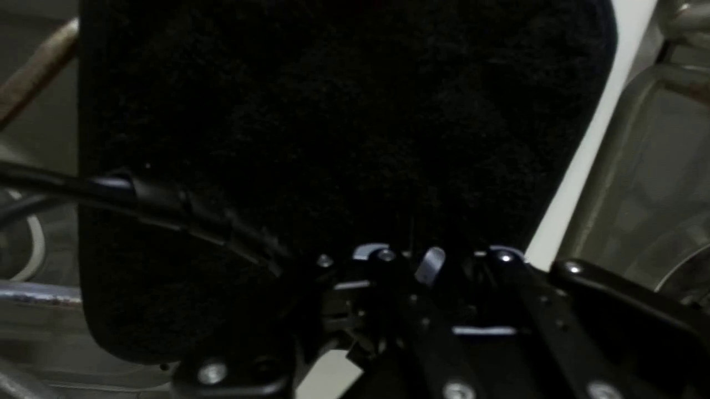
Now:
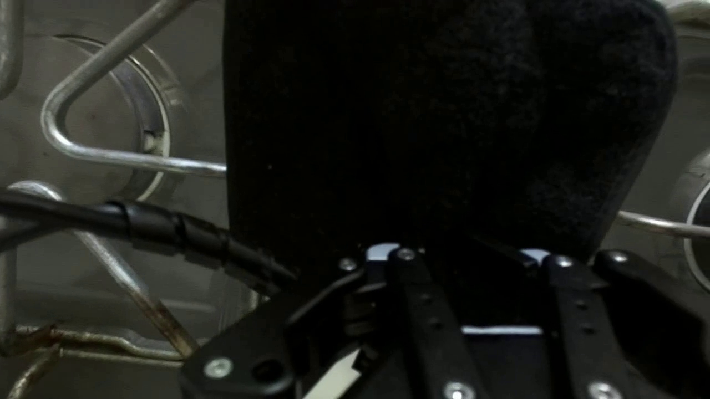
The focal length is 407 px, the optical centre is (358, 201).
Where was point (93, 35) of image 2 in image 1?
out of view
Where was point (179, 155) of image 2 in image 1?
out of view
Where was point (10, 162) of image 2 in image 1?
out of view
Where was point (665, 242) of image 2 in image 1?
out of view
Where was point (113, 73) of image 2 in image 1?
out of view
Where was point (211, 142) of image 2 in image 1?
out of view
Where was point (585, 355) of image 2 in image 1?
on the gripper
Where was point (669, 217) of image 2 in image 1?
out of view
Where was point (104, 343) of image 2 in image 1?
out of view
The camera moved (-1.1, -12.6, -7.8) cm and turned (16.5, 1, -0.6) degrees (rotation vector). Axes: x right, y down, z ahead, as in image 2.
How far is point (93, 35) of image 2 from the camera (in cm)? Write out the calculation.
Same point in image 1: out of view, so can't triangulate
Depth by eye ~ 21.0 cm
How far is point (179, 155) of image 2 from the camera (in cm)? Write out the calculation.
Same point in image 1: out of view, so can't triangulate
Depth by eye ~ 22.6 cm
